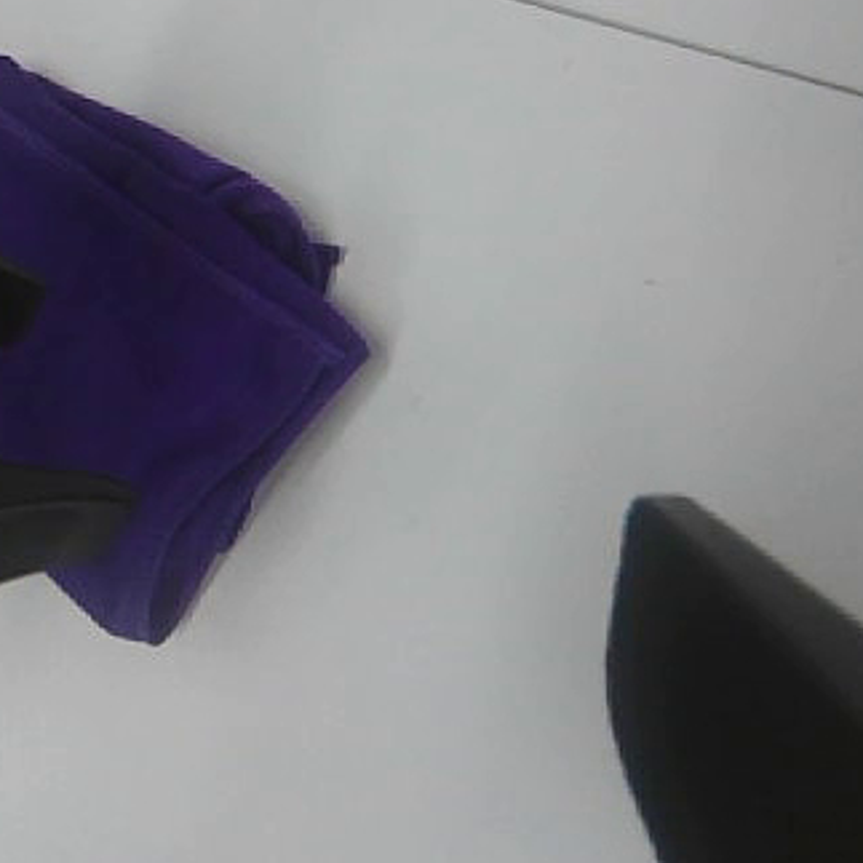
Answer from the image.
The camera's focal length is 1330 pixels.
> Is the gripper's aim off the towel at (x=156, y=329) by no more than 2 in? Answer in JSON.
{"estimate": false}
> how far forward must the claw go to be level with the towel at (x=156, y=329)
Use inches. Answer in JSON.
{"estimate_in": 11.3}
